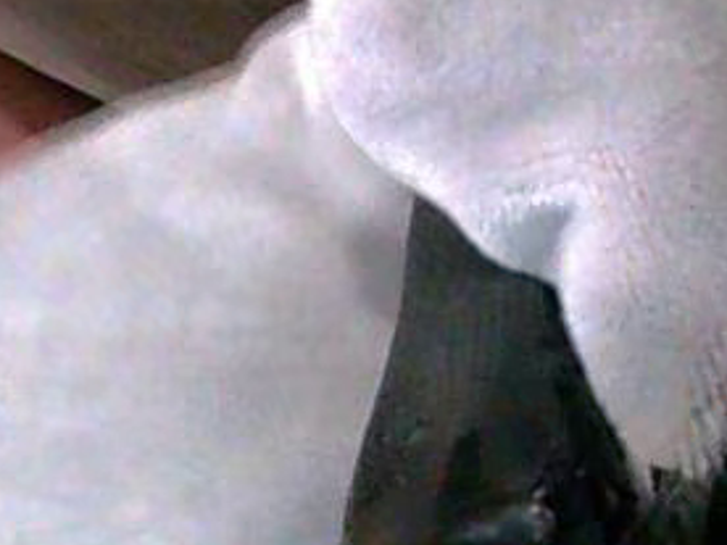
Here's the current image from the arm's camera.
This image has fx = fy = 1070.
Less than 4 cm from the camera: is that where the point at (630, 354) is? No.
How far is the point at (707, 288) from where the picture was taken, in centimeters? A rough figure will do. Approximately 6 cm.
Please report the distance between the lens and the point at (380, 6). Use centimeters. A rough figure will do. Approximately 6 cm.
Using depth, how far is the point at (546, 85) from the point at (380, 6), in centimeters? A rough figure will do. Approximately 1 cm.
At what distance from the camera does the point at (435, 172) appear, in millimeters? Approximately 64 mm.
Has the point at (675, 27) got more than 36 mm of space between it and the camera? Yes.
